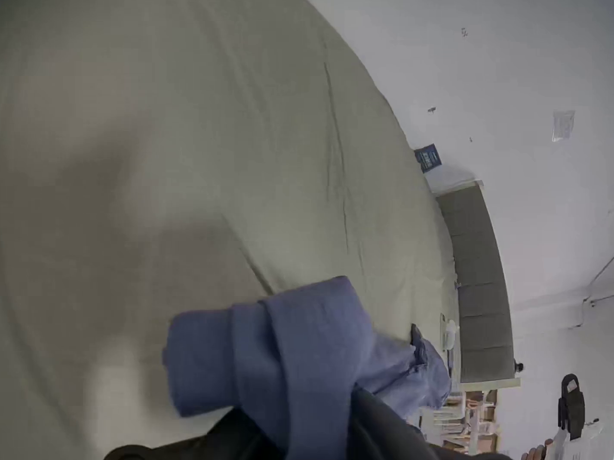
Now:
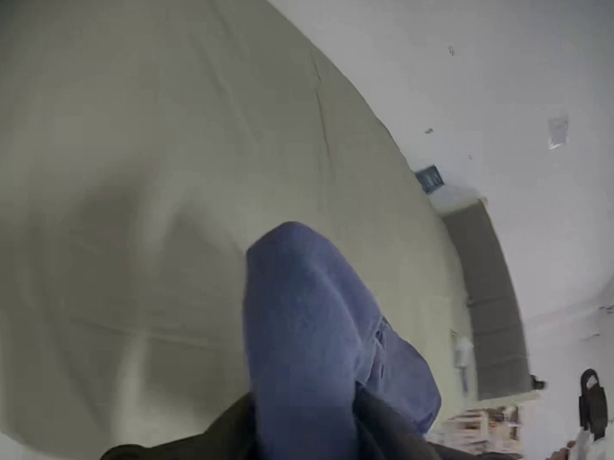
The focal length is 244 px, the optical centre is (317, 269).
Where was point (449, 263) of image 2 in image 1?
[442, 246]
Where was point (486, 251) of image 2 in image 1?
[478, 236]
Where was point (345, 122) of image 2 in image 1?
[351, 97]
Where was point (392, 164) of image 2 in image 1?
[393, 142]
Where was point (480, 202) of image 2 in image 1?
[476, 184]
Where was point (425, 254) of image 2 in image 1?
[421, 238]
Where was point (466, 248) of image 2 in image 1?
[458, 231]
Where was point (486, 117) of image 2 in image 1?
[491, 103]
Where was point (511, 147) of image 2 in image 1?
[513, 135]
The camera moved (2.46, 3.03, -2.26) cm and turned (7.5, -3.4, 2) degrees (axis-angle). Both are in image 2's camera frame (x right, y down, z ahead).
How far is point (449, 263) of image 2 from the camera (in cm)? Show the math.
In image 1: (442, 246)
Lens distortion: too large to triangulate
Depth by eye ≈ 105.8 cm
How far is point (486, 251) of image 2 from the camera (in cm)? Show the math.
In image 1: (478, 236)
Lens distortion: too large to triangulate
Depth by eye ≈ 114.4 cm
